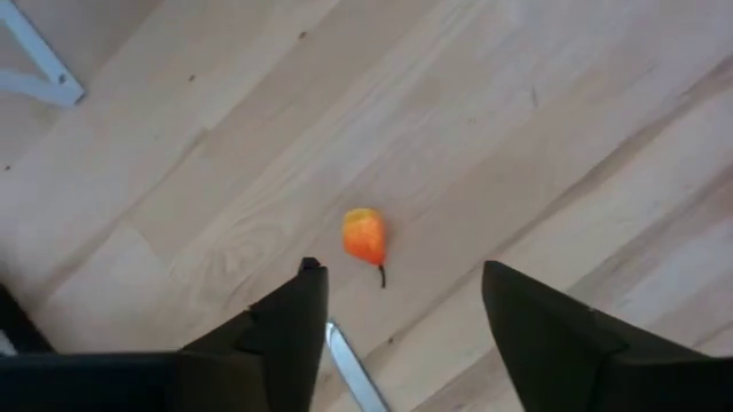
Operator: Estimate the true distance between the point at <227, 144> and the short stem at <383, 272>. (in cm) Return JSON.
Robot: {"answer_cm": 14.0}
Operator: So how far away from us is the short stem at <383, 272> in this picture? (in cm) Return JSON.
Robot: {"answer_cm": 24.4}
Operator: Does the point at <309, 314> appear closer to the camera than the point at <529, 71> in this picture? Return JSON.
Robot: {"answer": true}
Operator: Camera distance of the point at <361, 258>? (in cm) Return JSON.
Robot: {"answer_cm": 23.3}
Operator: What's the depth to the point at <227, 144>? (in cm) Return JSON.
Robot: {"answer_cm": 25.8}
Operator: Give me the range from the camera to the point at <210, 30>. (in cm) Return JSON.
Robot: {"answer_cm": 25.6}
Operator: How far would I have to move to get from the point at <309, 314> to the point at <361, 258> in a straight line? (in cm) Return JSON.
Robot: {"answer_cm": 14.9}
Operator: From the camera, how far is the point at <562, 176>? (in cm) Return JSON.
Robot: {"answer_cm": 22.5}
